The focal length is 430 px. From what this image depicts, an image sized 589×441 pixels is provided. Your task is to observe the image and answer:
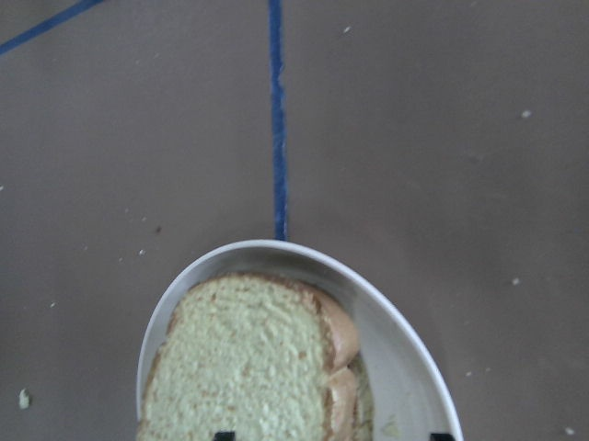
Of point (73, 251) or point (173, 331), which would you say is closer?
point (173, 331)

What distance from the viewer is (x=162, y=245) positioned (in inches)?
12.11

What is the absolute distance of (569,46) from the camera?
0.594 feet

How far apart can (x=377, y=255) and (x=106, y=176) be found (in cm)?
23.2

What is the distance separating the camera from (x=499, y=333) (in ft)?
0.64

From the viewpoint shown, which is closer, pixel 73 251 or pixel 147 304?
pixel 147 304

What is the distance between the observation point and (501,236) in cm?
19.5

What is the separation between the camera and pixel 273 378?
0.20m

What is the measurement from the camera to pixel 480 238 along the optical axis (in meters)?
0.20

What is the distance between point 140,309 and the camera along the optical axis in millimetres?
320

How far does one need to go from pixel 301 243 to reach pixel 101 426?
0.24 metres

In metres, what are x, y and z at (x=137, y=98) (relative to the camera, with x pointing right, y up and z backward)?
(-0.119, 0.091, -0.321)

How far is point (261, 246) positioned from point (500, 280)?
0.404ft

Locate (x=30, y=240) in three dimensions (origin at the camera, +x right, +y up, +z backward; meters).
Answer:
(-0.248, -0.020, -0.397)

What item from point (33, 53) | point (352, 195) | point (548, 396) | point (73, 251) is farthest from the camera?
point (33, 53)

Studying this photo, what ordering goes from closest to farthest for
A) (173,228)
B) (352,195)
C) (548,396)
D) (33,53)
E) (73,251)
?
1. (548,396)
2. (352,195)
3. (173,228)
4. (73,251)
5. (33,53)

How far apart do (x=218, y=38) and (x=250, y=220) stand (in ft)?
0.40

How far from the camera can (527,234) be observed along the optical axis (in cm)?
19.0

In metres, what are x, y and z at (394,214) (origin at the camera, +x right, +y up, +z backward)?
(0.051, 0.002, -0.221)

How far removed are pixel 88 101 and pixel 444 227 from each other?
0.30 m

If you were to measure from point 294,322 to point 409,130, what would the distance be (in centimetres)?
11.2

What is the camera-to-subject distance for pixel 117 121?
0.33m
